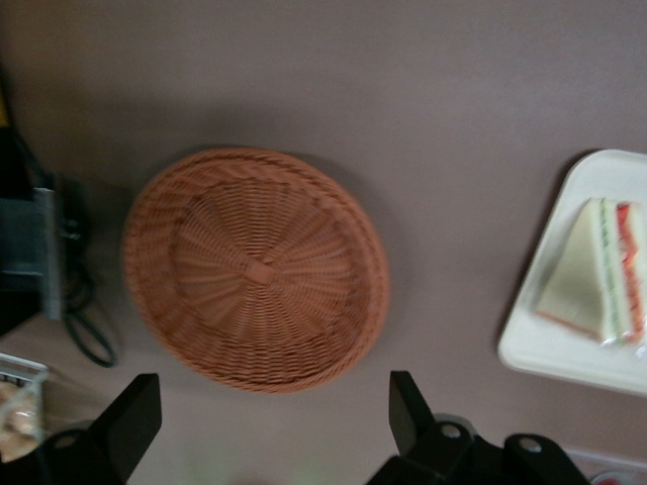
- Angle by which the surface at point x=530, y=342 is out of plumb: 89°
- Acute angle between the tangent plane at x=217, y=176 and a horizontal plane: 51°
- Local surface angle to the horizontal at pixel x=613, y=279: 63°
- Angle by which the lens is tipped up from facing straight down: 23°
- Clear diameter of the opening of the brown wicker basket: 0.273 m
